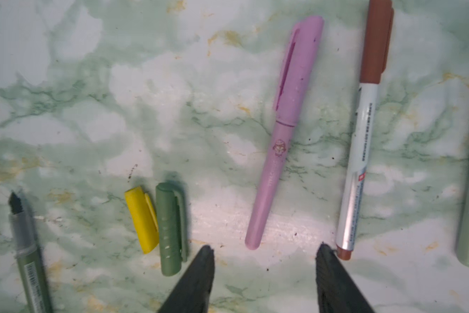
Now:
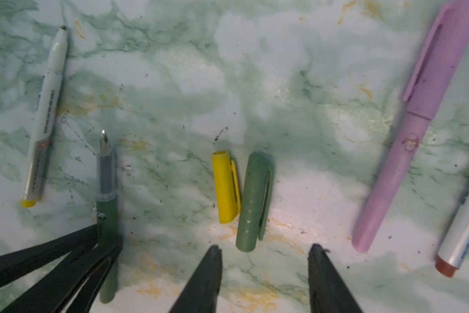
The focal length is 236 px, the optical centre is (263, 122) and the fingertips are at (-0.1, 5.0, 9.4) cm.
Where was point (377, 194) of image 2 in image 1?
[259, 197]
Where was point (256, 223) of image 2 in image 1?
[175, 247]
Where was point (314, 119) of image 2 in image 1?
[208, 142]
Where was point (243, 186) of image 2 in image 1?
[157, 215]
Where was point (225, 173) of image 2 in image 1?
[138, 206]
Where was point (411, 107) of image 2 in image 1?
[277, 116]
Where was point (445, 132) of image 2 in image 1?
[316, 131]
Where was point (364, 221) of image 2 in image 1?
[252, 223]
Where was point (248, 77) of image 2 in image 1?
[145, 116]
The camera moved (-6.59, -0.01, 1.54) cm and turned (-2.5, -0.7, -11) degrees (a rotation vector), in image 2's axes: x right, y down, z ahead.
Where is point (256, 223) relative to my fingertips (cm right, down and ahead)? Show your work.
Match in image 1: (175, 247)
Lens distortion: small
Corrected for the turn = (175, 247) rotated by (2.5, 0.7, 11) degrees = (159, 215)
Shift in x = 159 - 256 = -97 px
Pixels from centre = 159 - 263 = -104 px
Depth = (focal length · move right - pixels from centre · move ahead) / shift = (236 · (-6.59) - (-104) · 1.54) / (-97) = (-1555.24 - (-160.16)) / (-97) = -1395.08 / (-97) = 14.4 cm
Right of the camera ≈ -0.4 cm
Down from the camera ≈ 5.8 cm
From the fingertips = (right, down, depth) - fingertips = (-0.4, 5.8, 14.4) - (-0.1, 5.0, 9.4) = (-0.3, 0.8, 5.0) cm
Between the fingers? no
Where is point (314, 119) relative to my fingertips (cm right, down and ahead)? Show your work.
Match in image 1: (208, 142)
Lens distortion: small
Corrected for the turn = (208, 142) rotated by (2.5, 0.7, 11) degrees = (209, 121)
Shift in x = 209 - 314 = -105 px
Pixels from centre = 209 - 263 = -54 px
Depth = (focal length · move right - pixels from centre · move ahead) / shift = (236 · (-6.59) - (-54) · 1.54) / (-105) = (-1555.24 - (-83.16)) / (-105) = -1472.08 / (-105) = 14.0 cm
Right of the camera = (x - centre x) · depth / focal length = (314 - 263) · 14.0 / 236 = 3.0 cm
Down from the camera = (y - centre y) · depth / focal length = (119 - 122) · 14.0 / 236 = -0.2 cm
From the fingertips = (right, down, depth) - fingertips = (3.0, -0.2, 14.0) - (-0.1, 5.0, 9.4) = (3.1, -5.2, 4.6) cm
Between the fingers? no
